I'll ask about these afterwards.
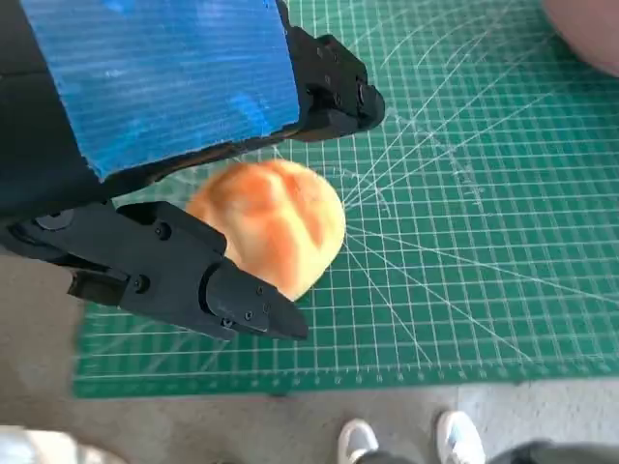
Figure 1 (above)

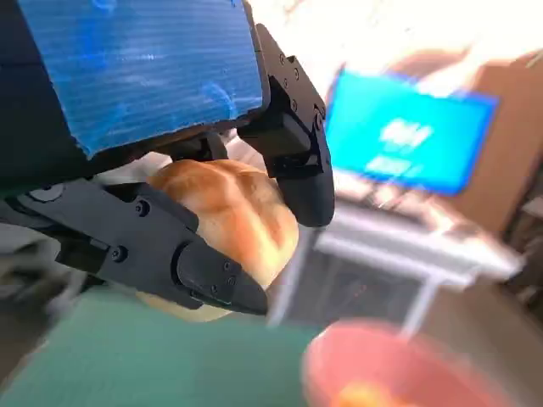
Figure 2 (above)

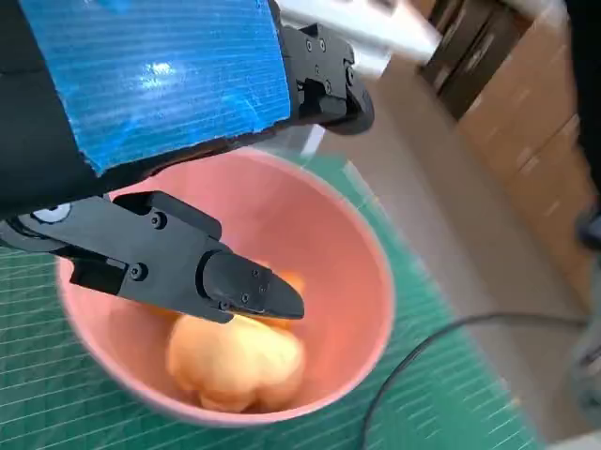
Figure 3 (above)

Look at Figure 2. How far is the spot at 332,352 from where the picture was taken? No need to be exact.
The depth is 14 inches.
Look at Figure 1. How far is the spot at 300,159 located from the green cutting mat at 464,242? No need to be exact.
Estimated: 4 inches.
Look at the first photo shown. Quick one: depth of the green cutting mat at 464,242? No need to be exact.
8 inches or so.
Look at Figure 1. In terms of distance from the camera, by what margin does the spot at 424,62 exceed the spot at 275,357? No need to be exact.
Approximately 3 inches.
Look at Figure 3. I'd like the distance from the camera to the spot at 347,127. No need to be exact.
Roughly 6 inches from the viewpoint.
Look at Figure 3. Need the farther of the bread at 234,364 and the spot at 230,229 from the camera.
It would be the spot at 230,229.
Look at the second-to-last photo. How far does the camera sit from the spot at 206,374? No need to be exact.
The camera is 14 inches from the spot at 206,374.
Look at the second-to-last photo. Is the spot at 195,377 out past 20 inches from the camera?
No
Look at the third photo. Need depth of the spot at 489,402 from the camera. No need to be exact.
The camera is 13 inches from the spot at 489,402.
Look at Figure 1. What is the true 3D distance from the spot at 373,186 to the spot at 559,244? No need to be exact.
Somewhere around 4 inches.
